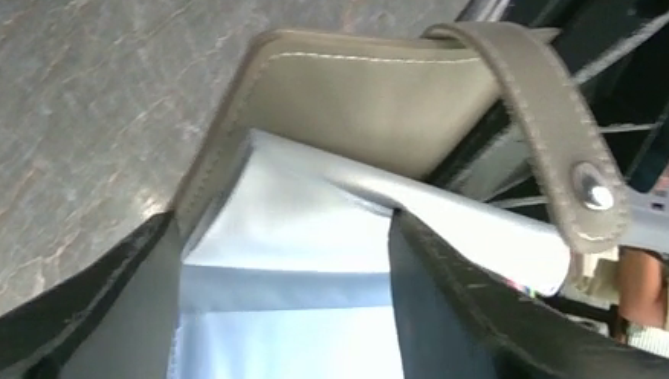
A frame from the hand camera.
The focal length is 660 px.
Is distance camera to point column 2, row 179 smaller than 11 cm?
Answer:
No
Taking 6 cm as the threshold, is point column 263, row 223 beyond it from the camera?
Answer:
Yes
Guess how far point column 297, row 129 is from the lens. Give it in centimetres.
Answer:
Around 12.9 cm
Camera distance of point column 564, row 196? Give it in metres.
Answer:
Around 0.127 m
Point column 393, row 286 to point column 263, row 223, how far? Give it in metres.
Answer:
Around 0.032 m
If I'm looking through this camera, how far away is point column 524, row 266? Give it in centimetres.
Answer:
Around 16.2 cm
